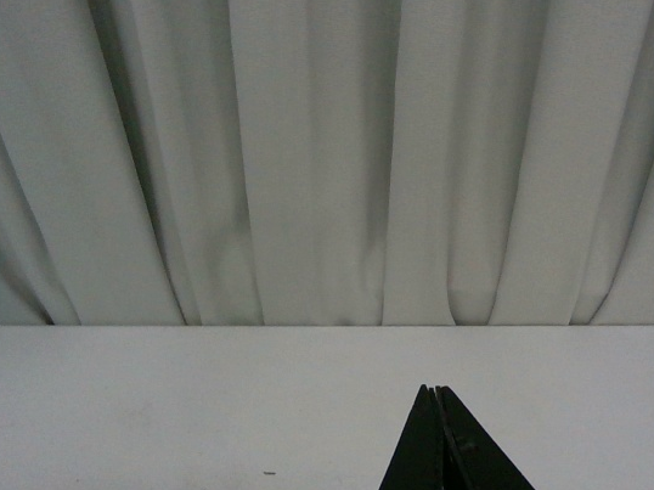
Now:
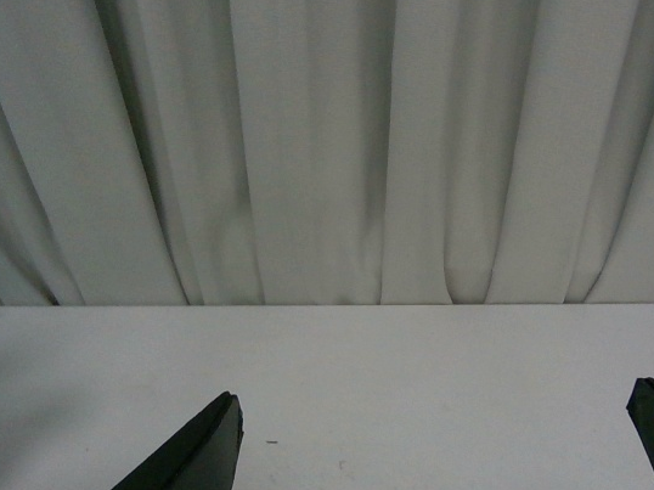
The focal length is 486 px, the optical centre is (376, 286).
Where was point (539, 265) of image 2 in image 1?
[544, 287]
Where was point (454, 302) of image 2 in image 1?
[457, 323]
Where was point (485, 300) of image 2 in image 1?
[489, 322]
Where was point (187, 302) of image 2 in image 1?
[185, 322]
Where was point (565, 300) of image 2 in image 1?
[571, 322]
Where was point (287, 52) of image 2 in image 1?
[288, 71]
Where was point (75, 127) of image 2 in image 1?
[71, 145]
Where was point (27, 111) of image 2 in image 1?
[22, 129]
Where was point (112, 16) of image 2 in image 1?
[110, 34]
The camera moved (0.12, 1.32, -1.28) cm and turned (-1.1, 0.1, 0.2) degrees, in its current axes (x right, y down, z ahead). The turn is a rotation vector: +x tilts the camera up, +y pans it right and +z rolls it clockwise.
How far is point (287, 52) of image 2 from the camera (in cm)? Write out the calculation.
In image 1: (288, 71)
Lens distortion: small
Corrected for the turn = (288, 71) rotated by (1.1, -0.1, -0.2) degrees = (286, 60)
Parallax in y = 60 − 52 = 8 px, too small to triangulate
Depth by eye ≈ 41.9 cm
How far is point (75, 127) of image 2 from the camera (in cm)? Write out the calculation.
In image 1: (71, 145)
Lens distortion: small
Corrected for the turn = (71, 145) rotated by (1.1, -0.1, -0.2) degrees = (68, 136)
Parallax in y = 136 − 127 = 9 px, too small to triangulate
Depth by eye ≈ 45.9 cm
